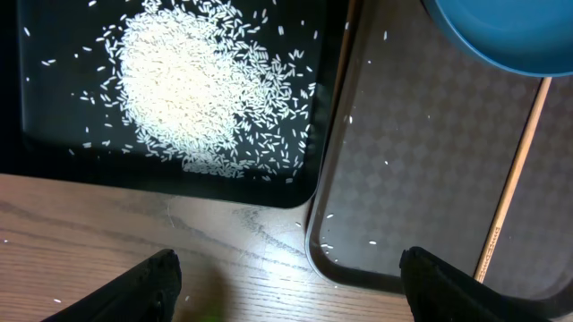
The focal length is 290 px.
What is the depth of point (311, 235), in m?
0.278
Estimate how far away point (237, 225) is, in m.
0.279
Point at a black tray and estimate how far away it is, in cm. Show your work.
Location: (436, 106)
Edge pixels: (332, 130), (506, 175)
Span in the image = sqrt((506 - 332)^2 + (175 - 130)^2) = 180 px
Actual span ≈ 17.3 cm
Depth = focal length * actual span / span in the image = 290 * 17.3 / 180 = 27.9 cm
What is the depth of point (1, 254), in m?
0.277
